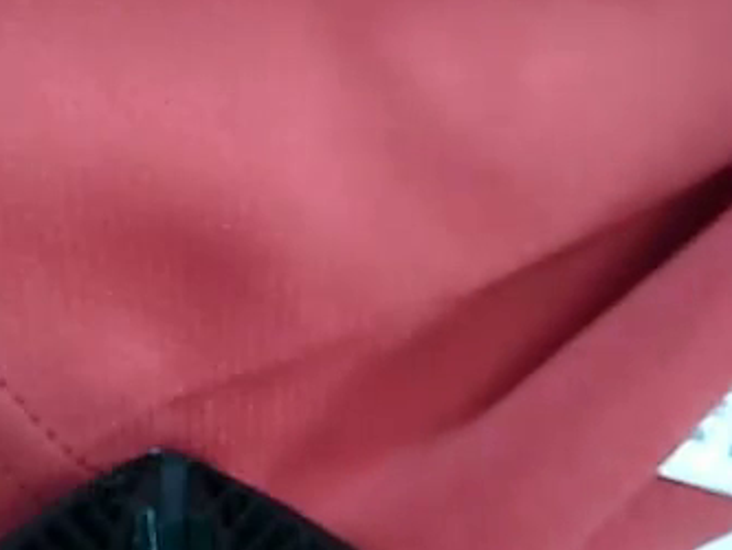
As far as I can tell, the red shirt located at (194, 141) is 11.8 cm from the camera.
The z-distance from the camera to the surface at (317, 537) is 10.8 cm.
Along the camera's viewing axis, the surface at (658, 328) is 14.6 cm out.
From where the picture was taken, the surface at (363, 322) is about 13.2 cm away.
The z-distance from the camera to the surface at (45, 302) is 12.0 cm.
The estimated distance from the surface at (682, 537) to the surface at (555, 282) is 4.9 cm.
Along the camera's viewing axis, the surface at (119, 377) is 12.5 cm out.
In this image, the depth of the surface at (682, 537) is roughly 16.1 cm.
